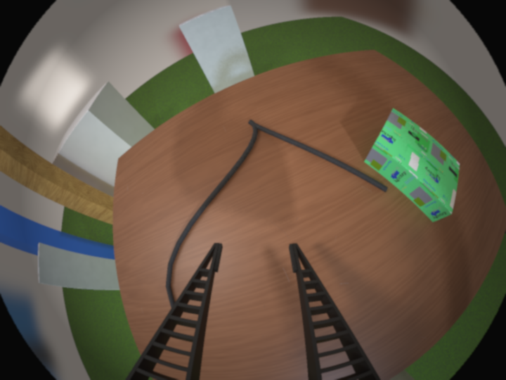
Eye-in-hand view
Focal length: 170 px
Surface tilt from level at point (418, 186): 90 degrees
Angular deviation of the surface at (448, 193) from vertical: 90 degrees
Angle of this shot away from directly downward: 26 degrees
